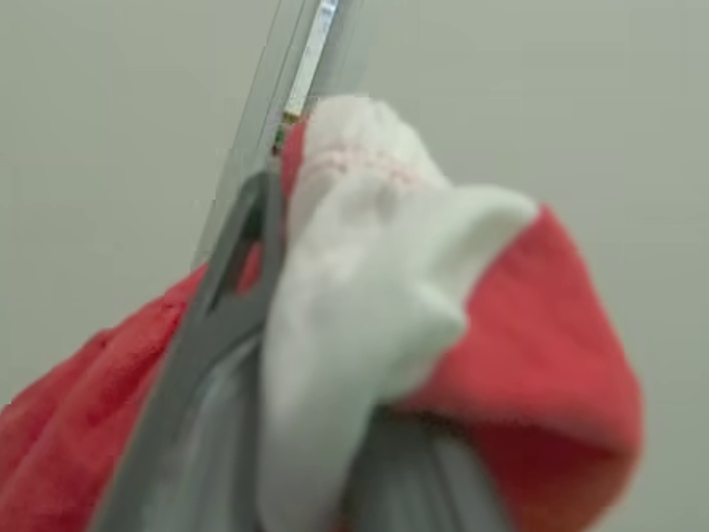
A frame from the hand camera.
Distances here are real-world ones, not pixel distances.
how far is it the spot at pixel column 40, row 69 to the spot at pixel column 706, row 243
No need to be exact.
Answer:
23 inches
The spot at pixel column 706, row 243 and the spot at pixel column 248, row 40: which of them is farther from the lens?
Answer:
the spot at pixel column 706, row 243
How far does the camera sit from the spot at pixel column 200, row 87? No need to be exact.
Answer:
22 inches
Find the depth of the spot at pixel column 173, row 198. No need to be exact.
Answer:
22 inches
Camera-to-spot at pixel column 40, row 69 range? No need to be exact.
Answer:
21 inches
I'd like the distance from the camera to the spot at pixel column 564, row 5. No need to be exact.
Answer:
25 inches
